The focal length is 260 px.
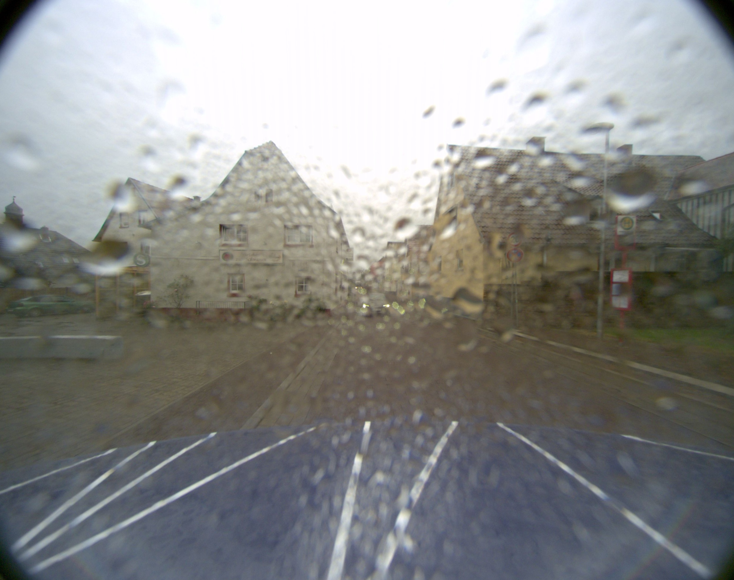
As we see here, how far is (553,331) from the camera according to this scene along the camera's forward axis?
9.84 meters

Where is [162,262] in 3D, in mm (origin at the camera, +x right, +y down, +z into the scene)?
(-11400, -1681, 14241)

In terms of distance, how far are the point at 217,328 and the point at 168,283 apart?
4716mm

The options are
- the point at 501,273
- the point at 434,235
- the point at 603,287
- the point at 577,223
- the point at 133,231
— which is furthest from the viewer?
the point at 133,231

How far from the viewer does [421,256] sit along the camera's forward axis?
2980 cm

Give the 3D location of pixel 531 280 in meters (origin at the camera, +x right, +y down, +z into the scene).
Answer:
(7.71, -0.58, 12.19)

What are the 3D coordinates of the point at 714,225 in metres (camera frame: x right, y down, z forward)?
(16.56, -3.21, 12.34)

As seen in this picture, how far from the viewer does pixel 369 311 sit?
15.5 m

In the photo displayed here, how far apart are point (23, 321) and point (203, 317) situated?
494 inches

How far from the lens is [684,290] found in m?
9.14

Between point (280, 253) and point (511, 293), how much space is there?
11.6 m

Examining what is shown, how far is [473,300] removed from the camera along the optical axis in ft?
42.8

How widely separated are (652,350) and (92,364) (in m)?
13.4

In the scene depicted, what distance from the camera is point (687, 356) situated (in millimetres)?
6122

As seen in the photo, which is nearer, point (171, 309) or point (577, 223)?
point (577, 223)

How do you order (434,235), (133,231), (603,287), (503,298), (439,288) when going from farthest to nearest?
(133,231) > (434,235) > (439,288) > (503,298) > (603,287)

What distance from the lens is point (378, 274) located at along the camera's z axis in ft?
262

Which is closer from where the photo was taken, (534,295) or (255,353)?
(255,353)

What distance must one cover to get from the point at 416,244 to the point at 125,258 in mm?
28362

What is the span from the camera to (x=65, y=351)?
5.36 m

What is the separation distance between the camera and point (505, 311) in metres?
11.0

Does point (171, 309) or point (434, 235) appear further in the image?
point (434, 235)

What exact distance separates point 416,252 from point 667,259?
66.5ft
